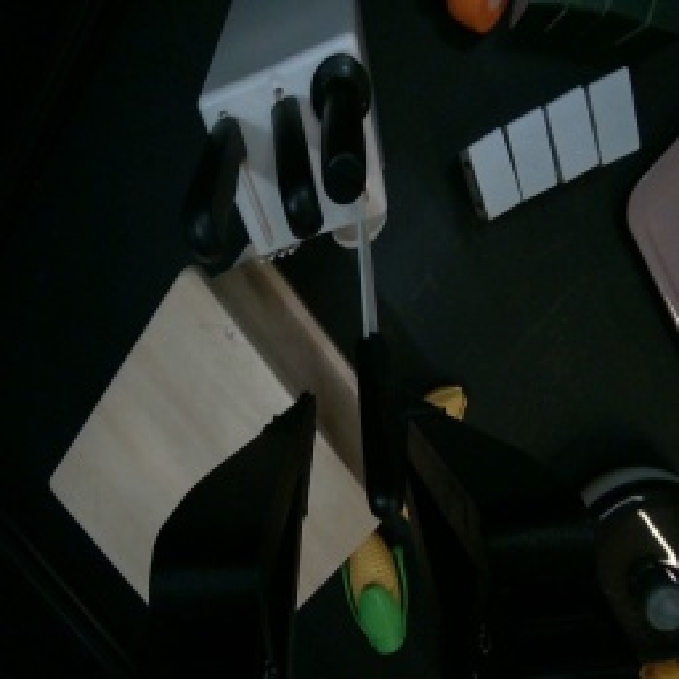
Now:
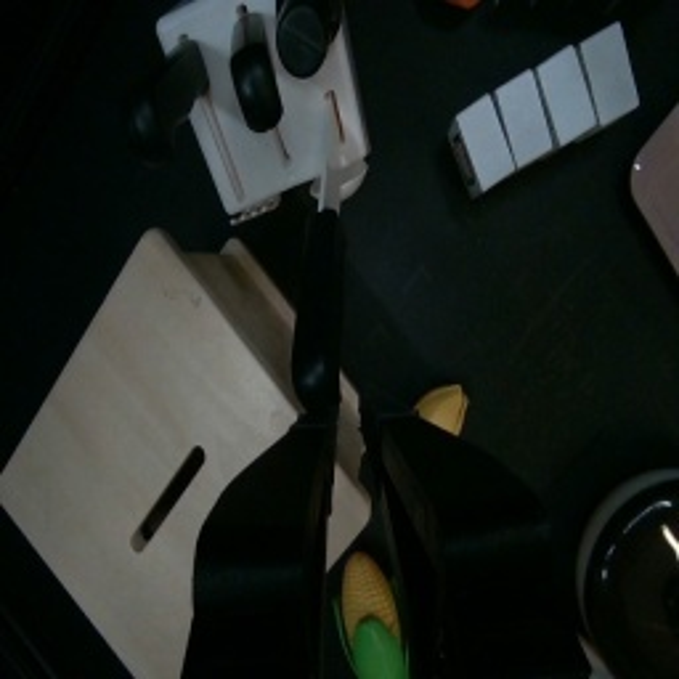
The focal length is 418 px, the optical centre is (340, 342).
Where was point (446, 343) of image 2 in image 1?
[449, 347]
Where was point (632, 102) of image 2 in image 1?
[633, 144]
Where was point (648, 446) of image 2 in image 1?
[625, 445]
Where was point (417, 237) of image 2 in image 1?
[426, 249]
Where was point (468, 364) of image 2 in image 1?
[468, 367]
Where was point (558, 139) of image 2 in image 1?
[562, 176]
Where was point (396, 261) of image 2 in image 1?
[405, 270]
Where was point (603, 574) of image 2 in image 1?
hidden
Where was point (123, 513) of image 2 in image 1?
[165, 508]
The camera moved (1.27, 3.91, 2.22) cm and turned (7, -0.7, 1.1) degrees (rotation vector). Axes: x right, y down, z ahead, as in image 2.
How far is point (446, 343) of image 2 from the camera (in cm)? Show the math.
In image 1: (449, 347)
Lens distortion: small
Without the rotation = (449, 347) rotated by (-7, 0.7, -1.1) degrees = (456, 396)
Disparity in y = 396 − 343 = 53 px
Pixels from centre = 396 − 342 = 54 px
Depth = (focal length × move down − pixels from centre × move ahead) / disparity = (418 × 3.91 − 54 × 2.22) / 53 = (1634.38 − 119.88) / 53 = 1514.5 / 53 = 28.6 cm
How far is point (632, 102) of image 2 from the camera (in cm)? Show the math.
In image 1: (633, 144)
Lens distortion: small, but non-square pixels can throw off triangulation
Depth ≈ 22.6 cm
